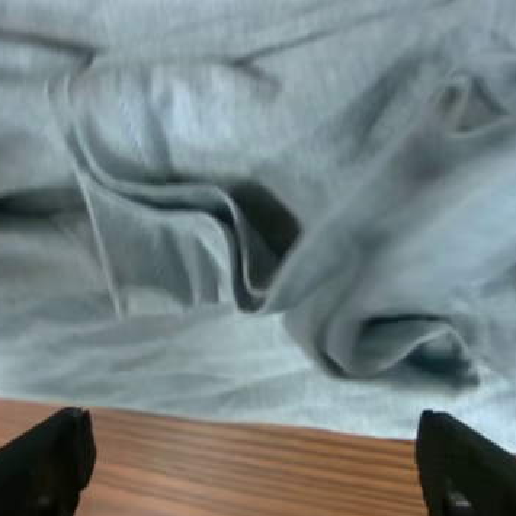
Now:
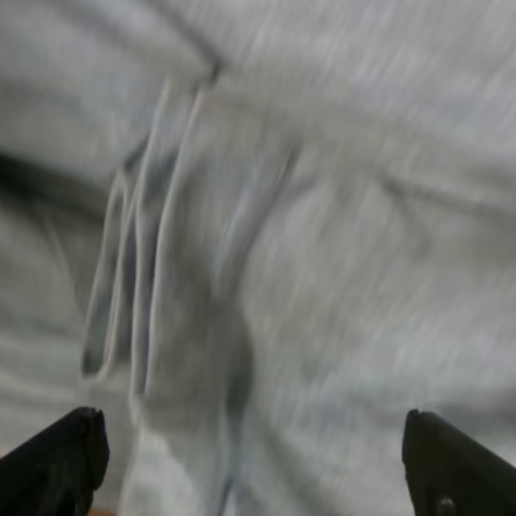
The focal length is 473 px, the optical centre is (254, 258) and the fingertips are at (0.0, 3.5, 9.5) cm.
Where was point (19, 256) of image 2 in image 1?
[55, 257]
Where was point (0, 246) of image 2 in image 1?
[43, 257]
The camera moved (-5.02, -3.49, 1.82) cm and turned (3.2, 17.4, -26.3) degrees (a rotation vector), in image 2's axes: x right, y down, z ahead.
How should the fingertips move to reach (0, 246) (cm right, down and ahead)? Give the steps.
In image 1: (43, 257)
Lens distortion: small
Without the rotation = (43, 257) rotated by (-3.2, -17.4, 26.3) degrees = (-133, 136)
Shift in x = -133 − 0 = -133 px
Pixels from centre = -133 − 254 = -387 px
Depth = (focal length × move right − pixels from centre × move ahead) / shift = (473 × (-5.02) − (-387) × 1.82) / (-133) = (-2374.46 − (-704.34)) / (-133) = -1670.12 / (-133) = 12.6 cm
Right of the camera = (x − centre x) × depth / focal length = (0 − 254) × 12.6 / 473 = -6.8 cm
Down from the camera = (y − centre y) × depth / focal length = (246 − 258) × 12.6 / 473 = -0.3 cm
Offset = (right, down, depth) − fingertips = (-6.8, -0.3, 12.6) − (0.0, 3.5, 9.5) = (-6.8, -3.8, 3.1) cm
Between the fingers? no
